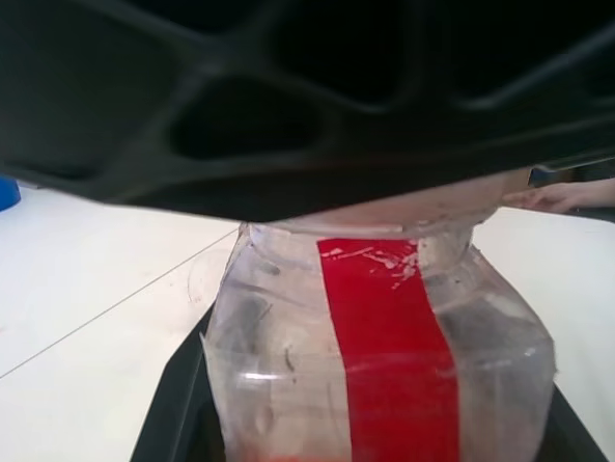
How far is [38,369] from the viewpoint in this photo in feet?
0.78

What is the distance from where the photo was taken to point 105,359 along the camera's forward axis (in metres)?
0.25

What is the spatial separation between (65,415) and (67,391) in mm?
18

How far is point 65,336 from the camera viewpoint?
0.869 ft

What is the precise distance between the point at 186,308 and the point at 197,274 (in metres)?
0.05

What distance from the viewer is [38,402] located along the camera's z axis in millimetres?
214

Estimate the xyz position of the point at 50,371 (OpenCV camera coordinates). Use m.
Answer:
(-0.152, 0.083, 0.235)

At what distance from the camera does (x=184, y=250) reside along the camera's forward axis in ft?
1.28

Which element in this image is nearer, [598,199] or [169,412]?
[169,412]

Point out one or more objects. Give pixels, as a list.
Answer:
- bottle (375, 382)

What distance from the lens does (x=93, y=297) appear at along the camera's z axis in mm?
310

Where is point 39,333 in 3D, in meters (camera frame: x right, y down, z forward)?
(-0.178, 0.069, 0.267)

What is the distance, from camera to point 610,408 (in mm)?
225

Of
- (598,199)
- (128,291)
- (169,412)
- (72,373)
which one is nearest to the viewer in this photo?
(169,412)

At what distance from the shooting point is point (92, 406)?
8.40 inches

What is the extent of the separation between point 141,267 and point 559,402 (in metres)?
0.34

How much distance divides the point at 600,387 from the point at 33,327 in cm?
36.2
